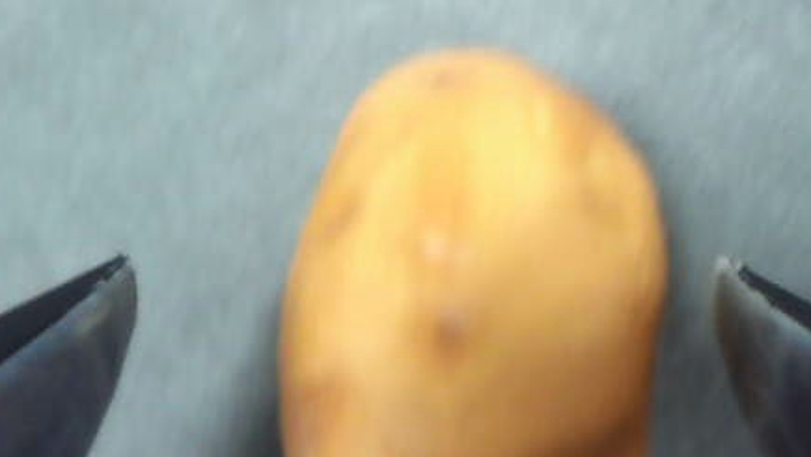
Prompt: how much left or right till im lined up with the potato
Response: 0.5 cm right

